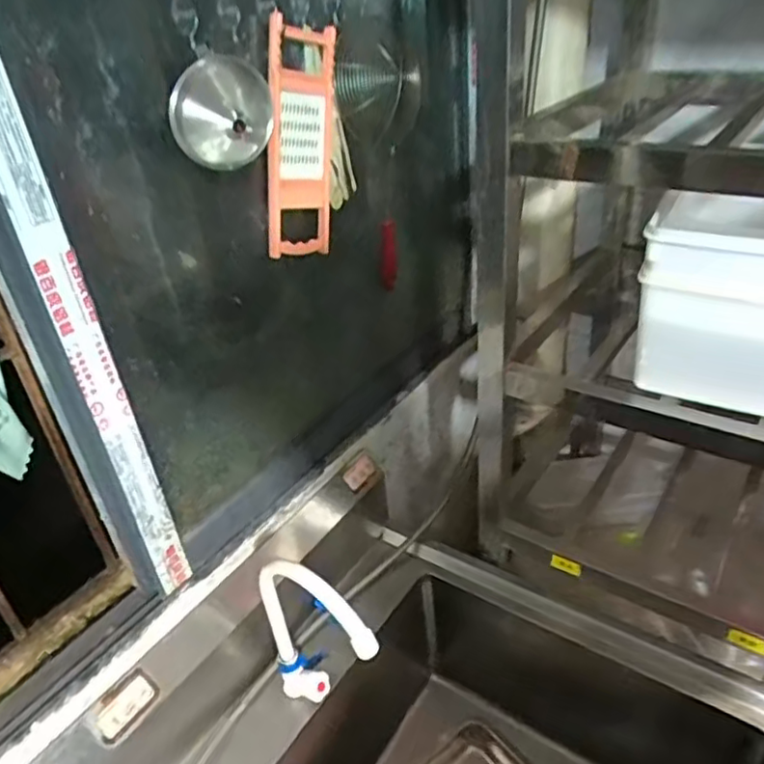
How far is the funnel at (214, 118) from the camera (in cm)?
63.1
